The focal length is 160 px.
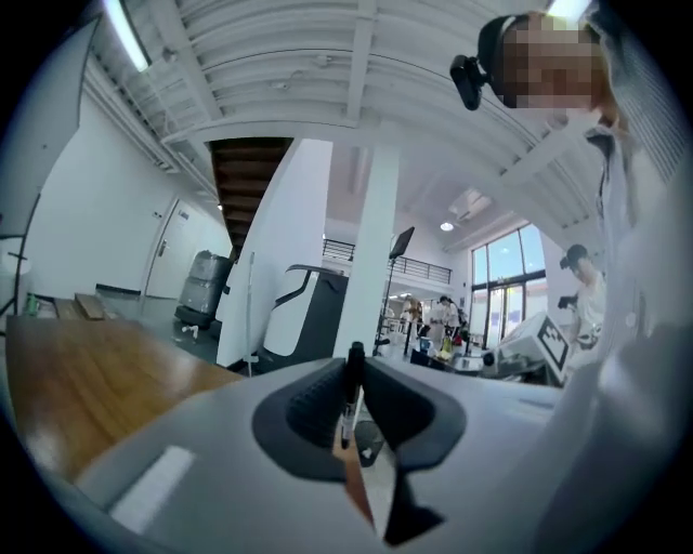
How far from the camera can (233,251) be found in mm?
2617

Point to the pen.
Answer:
[352, 388]

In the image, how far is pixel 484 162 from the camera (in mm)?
1252

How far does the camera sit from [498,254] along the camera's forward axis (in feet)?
16.345

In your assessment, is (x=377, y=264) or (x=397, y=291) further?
(x=397, y=291)

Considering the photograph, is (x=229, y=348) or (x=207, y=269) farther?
(x=207, y=269)

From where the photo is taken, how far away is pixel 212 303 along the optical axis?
1.764 m

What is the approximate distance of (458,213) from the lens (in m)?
5.240

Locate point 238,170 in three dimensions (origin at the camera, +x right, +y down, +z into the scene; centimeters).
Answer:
(-152.0, -146.9, 175.5)

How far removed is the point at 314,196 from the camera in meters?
2.436

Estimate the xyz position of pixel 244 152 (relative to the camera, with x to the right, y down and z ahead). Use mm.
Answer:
(-1336, -1592, 1559)

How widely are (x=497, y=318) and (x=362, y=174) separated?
6.879 meters

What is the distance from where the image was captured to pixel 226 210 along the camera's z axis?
2185 mm

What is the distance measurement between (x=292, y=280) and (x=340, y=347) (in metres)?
0.772

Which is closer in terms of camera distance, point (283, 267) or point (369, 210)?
point (369, 210)

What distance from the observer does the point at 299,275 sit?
1377 millimetres

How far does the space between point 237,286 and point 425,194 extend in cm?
592.9

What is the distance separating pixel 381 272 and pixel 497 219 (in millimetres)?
6123
